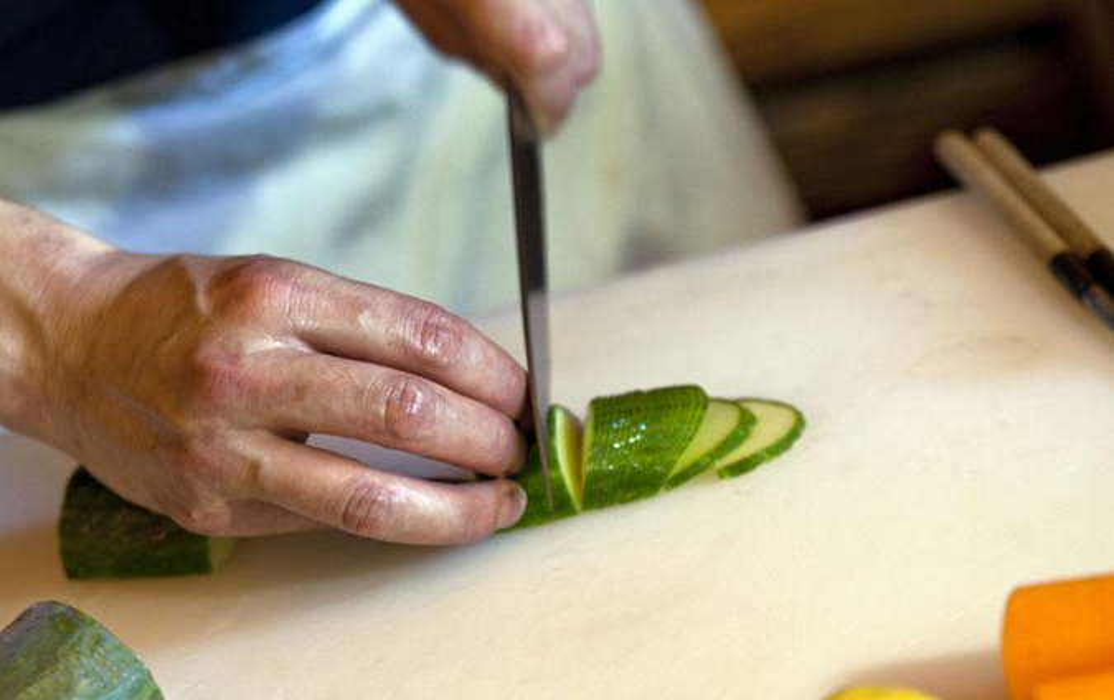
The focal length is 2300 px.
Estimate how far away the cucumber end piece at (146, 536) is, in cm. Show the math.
Edge pixels: (66, 484), (227, 559)
Real size ≈ 5.0 cm
Size in pixels = sqrt((227 - 66)^2 + (559 - 484)^2) = 178 px
Depth = focal length * real size / size in pixels = 2300 * 5.0 / 178 = 64.6 cm
